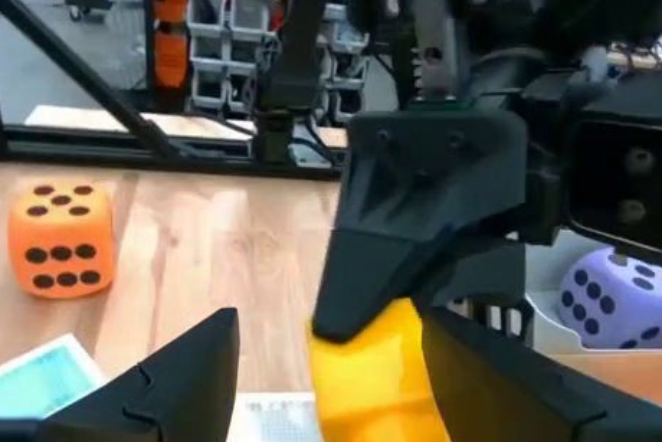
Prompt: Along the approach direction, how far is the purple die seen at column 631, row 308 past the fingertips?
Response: Approx. 26.5cm

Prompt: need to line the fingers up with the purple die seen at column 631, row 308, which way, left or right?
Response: Right

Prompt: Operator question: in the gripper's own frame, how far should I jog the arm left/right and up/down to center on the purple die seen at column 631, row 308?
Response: Right by 29.4cm, then down by 13.9cm

